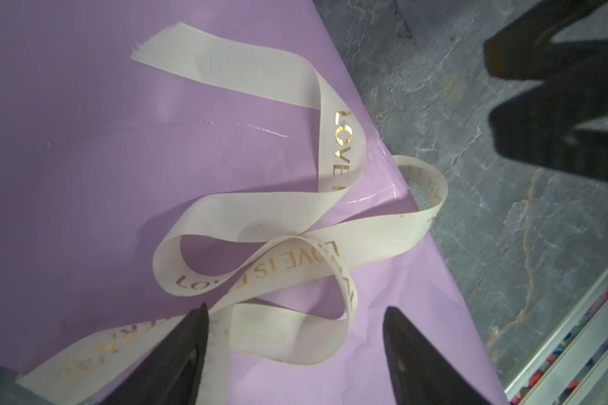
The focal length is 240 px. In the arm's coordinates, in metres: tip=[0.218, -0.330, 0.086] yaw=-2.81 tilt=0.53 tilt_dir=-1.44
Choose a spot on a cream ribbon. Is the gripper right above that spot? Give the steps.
Cream ribbon: pixel (257, 200)
Where the gripper would land: (280, 293)
Error right in the picture ≈ -0.012 m
Error up in the picture ≈ 0.045 m
Picture right, in the arm's axes = (cos(yaw), sin(yaw)) = (cos(-2.81), sin(-2.81)) = (-0.946, -0.326)
Picture up, in the arm's axes = (-sin(yaw), cos(yaw)) = (0.326, -0.946)
Move = error right × picture right + error up × picture up = -0.012 × (-0.946, -0.326) + 0.045 × (0.326, -0.946) = (0.026, -0.039) m
Goal = tip + move = (0.218, -0.330) + (0.026, -0.039) = (0.244, -0.369) m
Length of the move = √(0.026² + (-0.039)²) = 0.047 m
Lined up (within 0.02 m)? 0.047 ≥ 0.02, so no
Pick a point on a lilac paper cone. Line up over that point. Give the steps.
Lilac paper cone: pixel (51, 160)
Where the gripper would land: (280, 293)
Error right in the picture ≈ -0.115 m
Error up in the picture ≈ 0.064 m
Picture right, in the arm's axes = (cos(yaw), sin(yaw)) = (cos(-2.81), sin(-2.81)) = (-0.946, -0.326)
Picture up, in the arm's axes = (-sin(yaw), cos(yaw)) = (0.326, -0.946)
Move = error right × picture right + error up × picture up = -0.115 × (-0.946, -0.326) + 0.064 × (0.326, -0.946) = (0.130, -0.023) m
Goal = tip + move = (0.218, -0.330) + (0.130, -0.023) = (0.348, -0.353) m
Length of the move = √(0.130² + (-0.023)²) = 0.132 m
Already lined up (within 0.02 m)? 0.132 ≥ 0.02, so no
